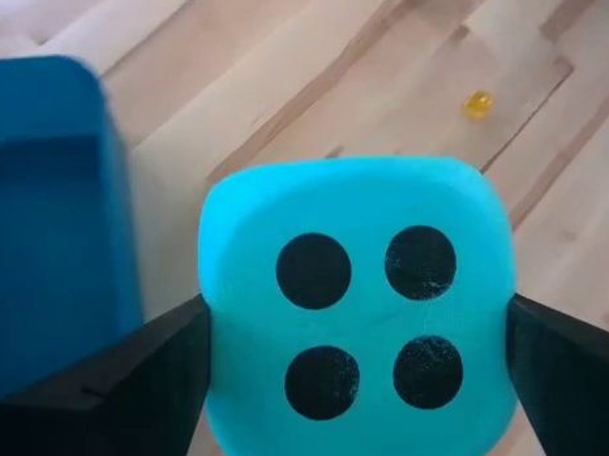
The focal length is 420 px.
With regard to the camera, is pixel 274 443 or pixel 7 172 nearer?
pixel 274 443

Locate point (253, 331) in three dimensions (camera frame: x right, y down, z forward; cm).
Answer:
(-1.1, 2.3, 9.5)

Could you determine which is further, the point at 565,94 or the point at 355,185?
the point at 565,94

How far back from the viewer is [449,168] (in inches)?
3.88

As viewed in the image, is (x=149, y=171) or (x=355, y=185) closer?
(x=355, y=185)

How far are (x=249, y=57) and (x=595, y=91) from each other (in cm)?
26.6

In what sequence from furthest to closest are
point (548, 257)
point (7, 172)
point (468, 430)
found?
1. point (548, 257)
2. point (7, 172)
3. point (468, 430)

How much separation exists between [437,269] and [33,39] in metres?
0.30

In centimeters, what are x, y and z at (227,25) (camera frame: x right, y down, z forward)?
(-5.2, -13.8, 29.0)

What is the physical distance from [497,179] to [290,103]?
0.15 metres

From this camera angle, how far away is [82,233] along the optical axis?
0.837 ft

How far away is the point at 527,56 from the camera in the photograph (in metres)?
0.32

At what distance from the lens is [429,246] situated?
96mm

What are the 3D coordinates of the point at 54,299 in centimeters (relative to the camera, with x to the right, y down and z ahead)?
(-14.4, 4.1, 24.7)

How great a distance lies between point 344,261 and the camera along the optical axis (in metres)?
0.10

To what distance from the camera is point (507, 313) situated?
0.10 m

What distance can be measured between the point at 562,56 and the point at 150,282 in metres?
0.34

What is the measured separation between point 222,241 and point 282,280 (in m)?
0.02

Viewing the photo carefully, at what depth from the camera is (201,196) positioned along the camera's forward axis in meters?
0.27

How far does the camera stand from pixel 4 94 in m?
0.22

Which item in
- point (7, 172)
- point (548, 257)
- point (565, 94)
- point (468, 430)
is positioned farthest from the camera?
point (565, 94)

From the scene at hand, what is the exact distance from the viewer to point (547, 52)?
0.32 metres

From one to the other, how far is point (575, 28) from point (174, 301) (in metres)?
0.36
